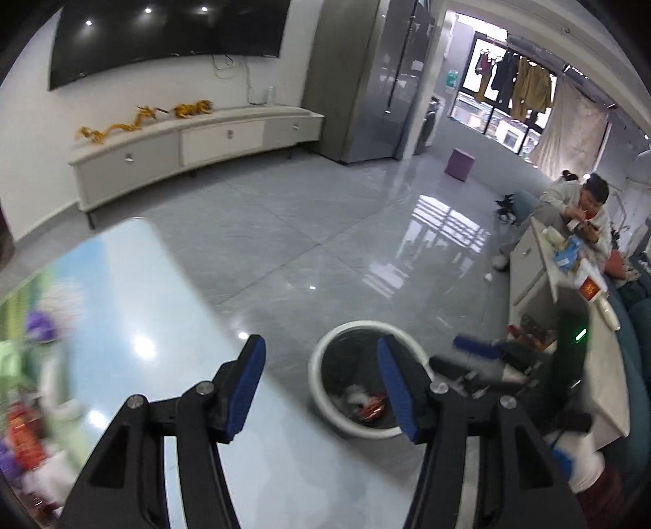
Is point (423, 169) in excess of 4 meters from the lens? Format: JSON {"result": false}
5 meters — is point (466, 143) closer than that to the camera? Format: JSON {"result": true}
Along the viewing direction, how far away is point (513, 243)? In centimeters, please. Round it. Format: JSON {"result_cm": 124}
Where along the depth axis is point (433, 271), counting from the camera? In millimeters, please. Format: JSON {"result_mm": 1163}
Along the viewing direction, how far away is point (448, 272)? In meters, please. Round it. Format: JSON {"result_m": 1.19}
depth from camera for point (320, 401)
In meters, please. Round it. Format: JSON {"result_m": 0.38}
